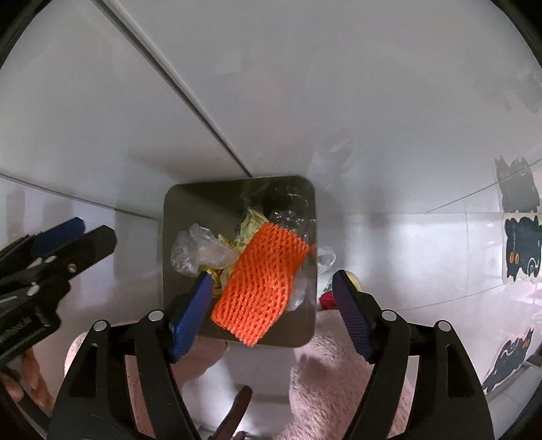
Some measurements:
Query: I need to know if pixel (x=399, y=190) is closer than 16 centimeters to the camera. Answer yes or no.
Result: no
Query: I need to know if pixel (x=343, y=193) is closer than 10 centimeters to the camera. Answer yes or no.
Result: no
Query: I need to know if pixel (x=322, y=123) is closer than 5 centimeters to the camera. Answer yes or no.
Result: no
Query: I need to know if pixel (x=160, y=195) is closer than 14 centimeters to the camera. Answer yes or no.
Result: no
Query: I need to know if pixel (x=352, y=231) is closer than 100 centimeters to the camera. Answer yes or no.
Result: yes
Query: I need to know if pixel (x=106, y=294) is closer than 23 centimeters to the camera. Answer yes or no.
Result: no
